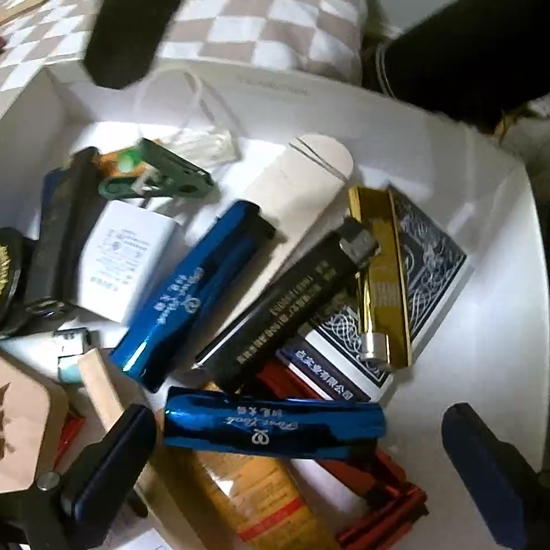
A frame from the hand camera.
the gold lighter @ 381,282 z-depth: 12.8 centimetres
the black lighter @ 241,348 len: 7.7 centimetres
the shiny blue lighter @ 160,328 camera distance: 11.1 centimetres
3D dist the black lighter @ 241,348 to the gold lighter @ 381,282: 5.8 centimetres
